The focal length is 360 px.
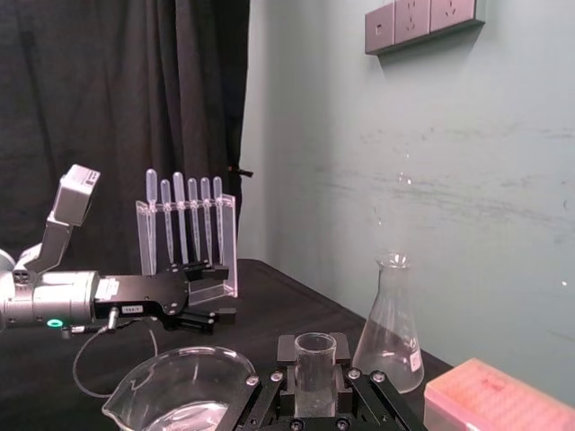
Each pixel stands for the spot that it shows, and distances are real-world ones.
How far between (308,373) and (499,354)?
69.2 centimetres

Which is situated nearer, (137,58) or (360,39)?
(360,39)

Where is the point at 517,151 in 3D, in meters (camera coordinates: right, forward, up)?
(0.393, 0.609, 0.121)

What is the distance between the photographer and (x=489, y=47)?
0.624 m

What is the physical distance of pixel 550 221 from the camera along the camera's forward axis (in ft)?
1.897

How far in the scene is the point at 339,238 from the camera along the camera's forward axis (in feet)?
3.460

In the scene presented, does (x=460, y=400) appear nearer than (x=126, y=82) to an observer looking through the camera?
Yes

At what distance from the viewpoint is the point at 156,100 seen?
100.4cm

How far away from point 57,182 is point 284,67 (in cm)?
80.5

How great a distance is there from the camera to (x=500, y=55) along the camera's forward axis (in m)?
0.610

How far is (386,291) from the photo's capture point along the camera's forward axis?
0.412 meters

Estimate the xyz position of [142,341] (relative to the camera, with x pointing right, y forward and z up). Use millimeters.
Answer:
(-219, 519, -178)

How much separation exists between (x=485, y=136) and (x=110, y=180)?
1.058 m

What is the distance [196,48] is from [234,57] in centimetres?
27.8

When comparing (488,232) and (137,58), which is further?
(137,58)

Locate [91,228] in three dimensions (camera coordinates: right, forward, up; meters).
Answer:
(-0.650, 1.144, -0.024)

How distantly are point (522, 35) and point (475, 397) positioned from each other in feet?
1.885

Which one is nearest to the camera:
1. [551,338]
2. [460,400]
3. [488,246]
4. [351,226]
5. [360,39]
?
[460,400]

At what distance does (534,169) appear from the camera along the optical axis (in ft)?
1.934

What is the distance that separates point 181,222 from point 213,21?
0.617 meters

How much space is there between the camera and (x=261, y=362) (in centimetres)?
47.2

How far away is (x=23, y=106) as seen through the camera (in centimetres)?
100.9

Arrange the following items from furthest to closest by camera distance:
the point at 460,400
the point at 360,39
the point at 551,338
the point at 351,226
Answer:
1. the point at 351,226
2. the point at 360,39
3. the point at 551,338
4. the point at 460,400
